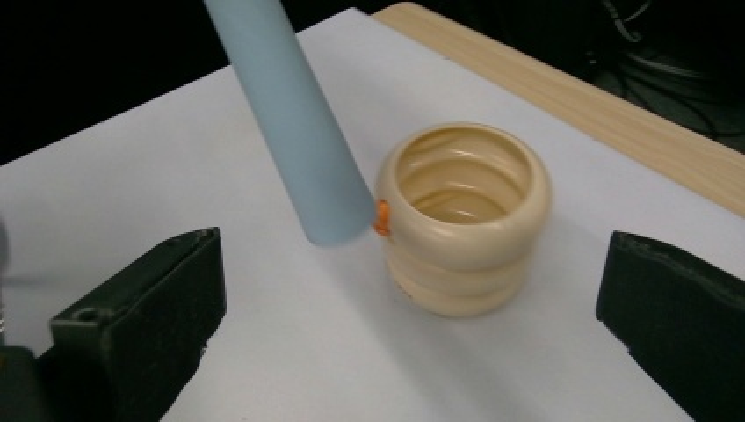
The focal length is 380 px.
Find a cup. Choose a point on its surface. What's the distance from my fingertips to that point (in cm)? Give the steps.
Where the fingertips would meet: at (402, 233), depth ≈ 11.2 cm
Cup: at (464, 183), depth ≈ 26.0 cm
Ahead = object depth - fingertip depth = 26.0 - 11.2 = 14.8 cm
Right of the fingertips ≈ 5.4 cm
Down from the fingertips ≈ -2.5 cm
Straight-line distance = sqrt(ahead^2 + right^2 + down^2) = sqrt(14.8^2 + 5.4^2 + (-2.5)^2) = 16.0 cm
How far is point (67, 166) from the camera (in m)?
0.42
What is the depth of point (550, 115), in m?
0.38
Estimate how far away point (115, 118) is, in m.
0.47
